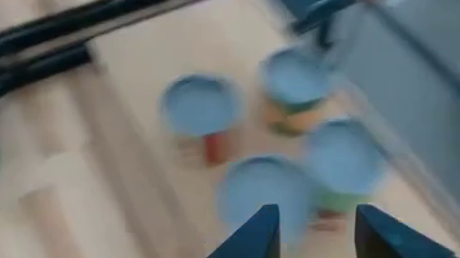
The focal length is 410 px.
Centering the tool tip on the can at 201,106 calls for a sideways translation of 8.0cm to the left.
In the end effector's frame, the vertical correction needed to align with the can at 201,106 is 3.3cm down.
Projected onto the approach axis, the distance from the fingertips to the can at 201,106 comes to 24.4cm.
